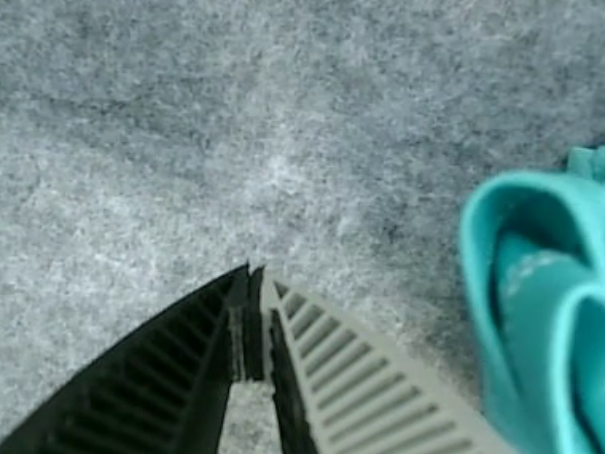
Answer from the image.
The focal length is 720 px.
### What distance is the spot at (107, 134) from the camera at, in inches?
approximately 5.3in

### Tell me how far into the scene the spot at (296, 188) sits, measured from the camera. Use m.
approximately 0.139m

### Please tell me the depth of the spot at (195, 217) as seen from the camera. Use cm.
approximately 14.1cm

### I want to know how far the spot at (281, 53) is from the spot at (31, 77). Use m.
approximately 0.046m

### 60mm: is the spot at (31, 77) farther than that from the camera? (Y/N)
Y

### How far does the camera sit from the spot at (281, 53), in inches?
approximately 5.1in

